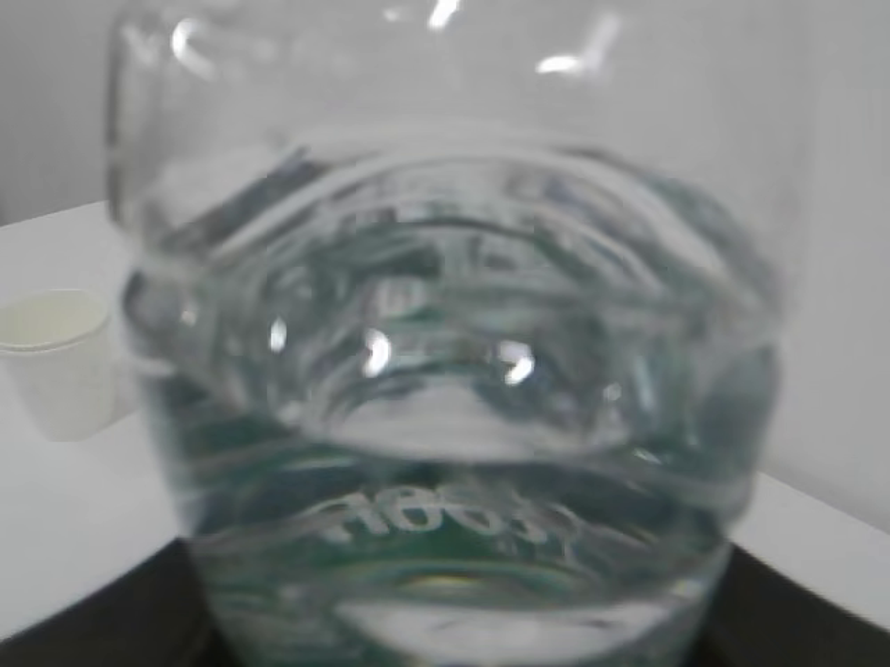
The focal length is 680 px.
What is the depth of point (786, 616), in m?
0.066
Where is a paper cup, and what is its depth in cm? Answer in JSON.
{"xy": [53, 332], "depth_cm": 45.9}
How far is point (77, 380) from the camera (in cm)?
44.8
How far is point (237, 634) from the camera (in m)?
0.072
